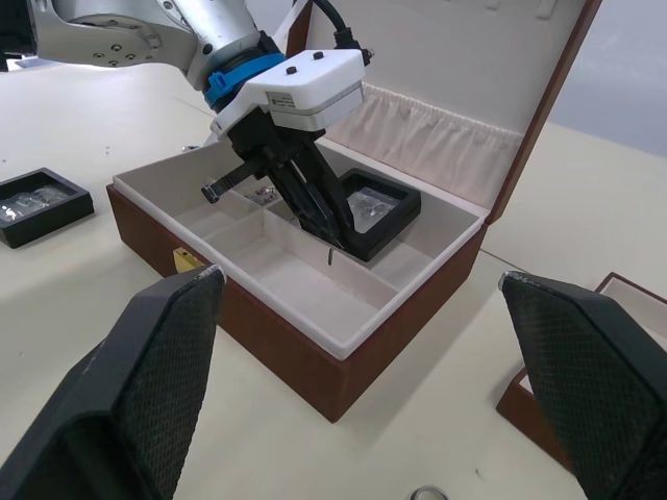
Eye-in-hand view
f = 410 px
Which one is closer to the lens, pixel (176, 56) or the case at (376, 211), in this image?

Of pixel (176, 56) and the case at (376, 211), nearest the camera position is pixel (176, 56).

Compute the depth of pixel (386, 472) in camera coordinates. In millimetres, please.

The z-distance from the camera to pixel (386, 472) is 209 mm.

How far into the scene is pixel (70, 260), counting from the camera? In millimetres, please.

The estimated depth of pixel (70, 260) from the camera is 306 mm.

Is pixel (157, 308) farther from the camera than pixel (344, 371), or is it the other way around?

Out of pixel (157, 308) and pixel (344, 371), the one further from the camera is pixel (344, 371).

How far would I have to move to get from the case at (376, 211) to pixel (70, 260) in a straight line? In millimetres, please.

The distance from the case at (376, 211) to pixel (70, 260) is 237 mm.

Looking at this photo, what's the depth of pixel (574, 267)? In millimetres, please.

The distance between the camera and pixel (574, 267) comes out to 361 mm.

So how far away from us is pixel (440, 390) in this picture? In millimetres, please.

The camera is separated from pixel (440, 390) by 251 mm.

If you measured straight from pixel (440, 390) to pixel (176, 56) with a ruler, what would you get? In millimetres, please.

Going straight from pixel (440, 390) to pixel (176, 56) covers 265 mm.

